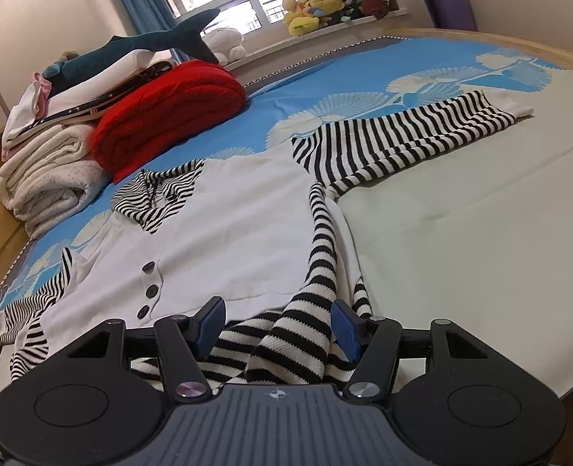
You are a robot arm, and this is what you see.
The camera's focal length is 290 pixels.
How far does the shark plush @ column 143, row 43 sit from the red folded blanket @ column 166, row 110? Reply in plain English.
Going straight from the red folded blanket @ column 166, row 110 to the shark plush @ column 143, row 43 covers 37.2 cm.
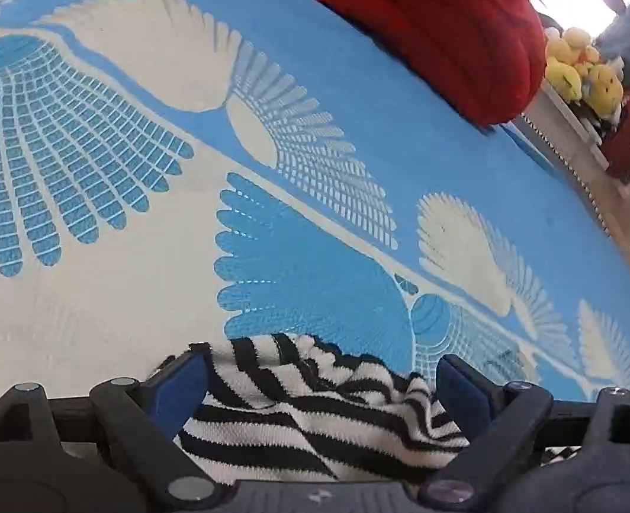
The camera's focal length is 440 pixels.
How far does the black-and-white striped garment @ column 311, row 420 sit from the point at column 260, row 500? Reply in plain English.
Going straight from the point at column 260, row 500 to the black-and-white striped garment @ column 311, row 420 covers 11.0 cm.
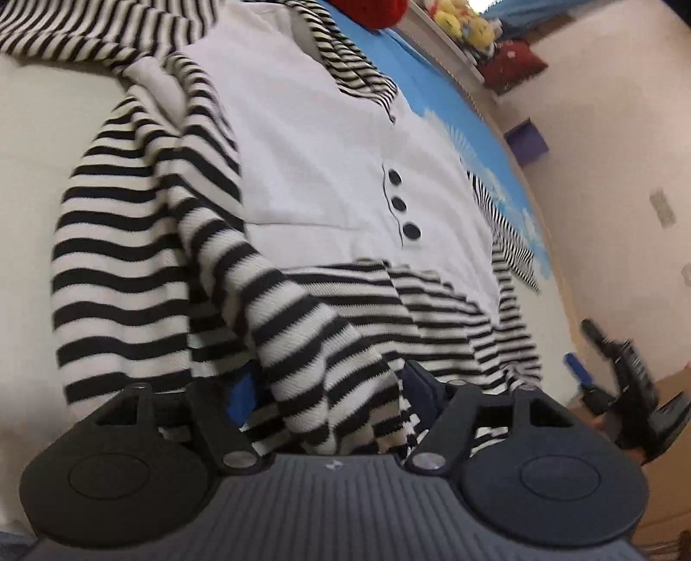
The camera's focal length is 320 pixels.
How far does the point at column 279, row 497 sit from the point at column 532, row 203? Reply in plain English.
Going straight from the point at column 532, row 203 to the point at column 279, row 497 covers 139.9 cm.
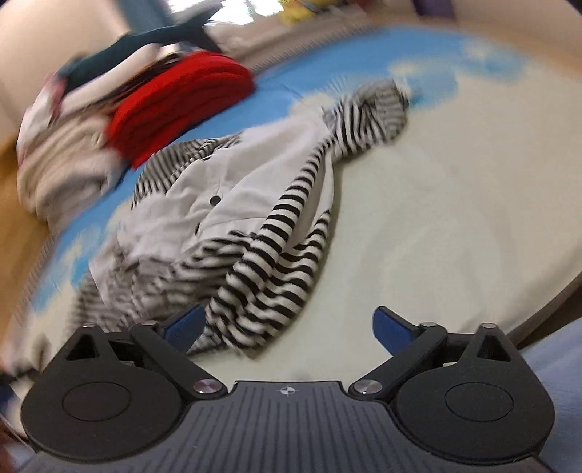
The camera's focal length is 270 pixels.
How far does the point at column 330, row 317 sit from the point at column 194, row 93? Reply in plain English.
Going straight from the point at column 194, row 93 to the point at column 330, row 317 covers 89.5 cm.
